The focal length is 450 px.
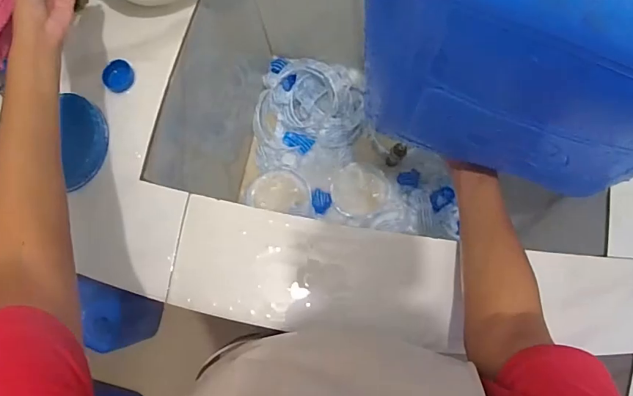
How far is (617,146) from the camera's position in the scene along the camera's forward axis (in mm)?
305

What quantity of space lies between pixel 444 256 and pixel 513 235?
0.10m

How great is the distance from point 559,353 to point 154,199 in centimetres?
44.0

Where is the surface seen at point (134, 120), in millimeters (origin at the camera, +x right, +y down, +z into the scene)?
(-223, -89, 516)

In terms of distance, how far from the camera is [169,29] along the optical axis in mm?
538

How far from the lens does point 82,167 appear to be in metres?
0.48

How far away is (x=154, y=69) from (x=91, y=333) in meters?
0.71

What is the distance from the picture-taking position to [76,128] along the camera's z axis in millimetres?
487

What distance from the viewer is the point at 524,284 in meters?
0.40

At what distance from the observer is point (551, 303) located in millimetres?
492

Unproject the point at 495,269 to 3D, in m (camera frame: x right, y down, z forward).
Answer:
(0.174, 0.075, 0.417)

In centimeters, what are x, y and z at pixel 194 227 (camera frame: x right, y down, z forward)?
(-13.6, 3.6, 49.7)

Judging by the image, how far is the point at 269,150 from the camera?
91.2 centimetres

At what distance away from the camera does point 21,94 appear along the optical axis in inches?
12.45

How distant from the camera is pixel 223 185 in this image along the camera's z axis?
2.952 ft
